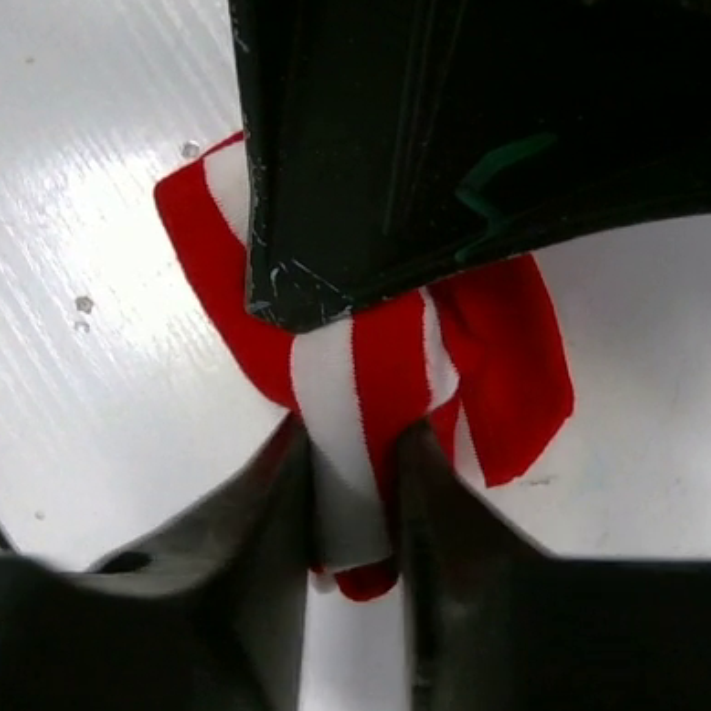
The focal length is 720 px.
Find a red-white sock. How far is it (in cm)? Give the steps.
Location: (463, 351)
Edge pixels: (258, 387), (534, 261)
Apparent size = √((534 − 258)² + (387 − 261)²) = 303 px
Actual size ≈ 6.2 cm
Distance = focal length × actual size ÷ apparent size = 720 × 6.2 ÷ 303 = 14.7 cm
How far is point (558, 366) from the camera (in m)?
0.152
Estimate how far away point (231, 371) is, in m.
0.166
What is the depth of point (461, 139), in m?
0.096
